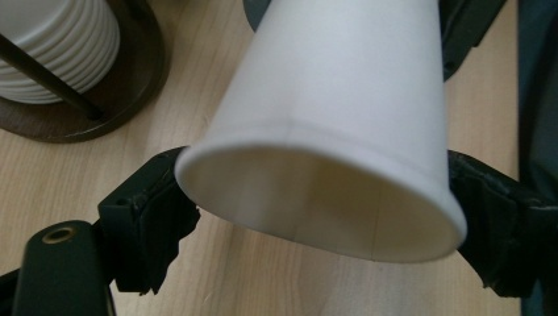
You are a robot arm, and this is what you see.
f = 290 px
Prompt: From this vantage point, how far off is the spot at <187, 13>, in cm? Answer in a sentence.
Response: The spot at <187, 13> sits 18.5cm from the camera.

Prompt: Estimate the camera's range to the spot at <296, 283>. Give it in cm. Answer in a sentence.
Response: The distance between the lens and the spot at <296, 283> is 15.8cm.

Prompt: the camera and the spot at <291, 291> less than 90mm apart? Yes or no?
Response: no

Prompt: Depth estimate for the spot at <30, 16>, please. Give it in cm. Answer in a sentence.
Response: Measured from the camera, the spot at <30, 16> is 10.9cm away.

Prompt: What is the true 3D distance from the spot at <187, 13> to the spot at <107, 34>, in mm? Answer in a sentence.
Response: The distance of the spot at <187, 13> from the spot at <107, 34> is about 56mm.

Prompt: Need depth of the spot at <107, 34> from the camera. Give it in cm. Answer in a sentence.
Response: Looking through the camera, the spot at <107, 34> is about 14.8cm away.

